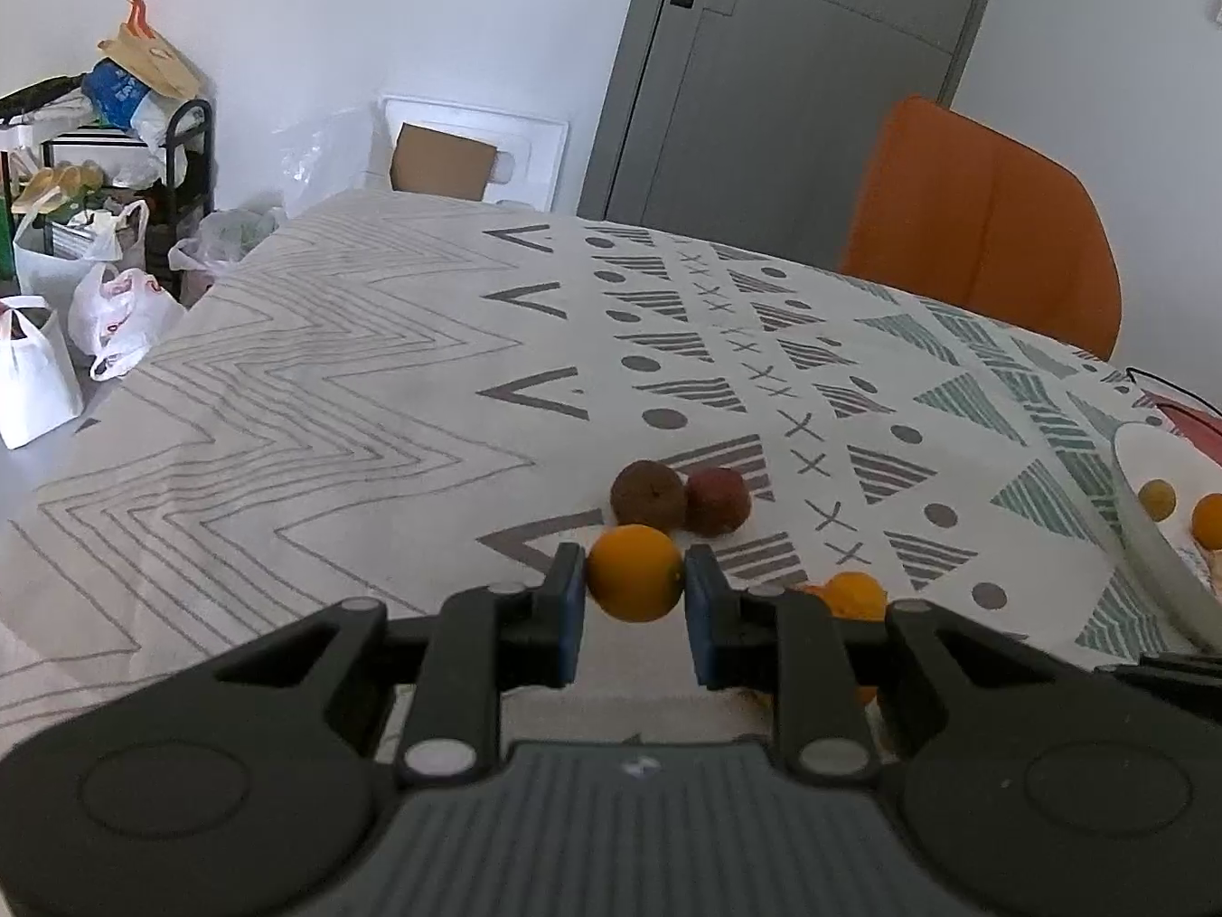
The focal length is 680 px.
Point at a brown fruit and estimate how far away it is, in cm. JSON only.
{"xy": [647, 493], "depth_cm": 22.2}
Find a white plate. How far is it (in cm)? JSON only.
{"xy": [1170, 562], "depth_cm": 24.2}
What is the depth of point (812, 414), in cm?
30.6
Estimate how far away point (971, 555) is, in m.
0.260
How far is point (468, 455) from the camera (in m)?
0.235
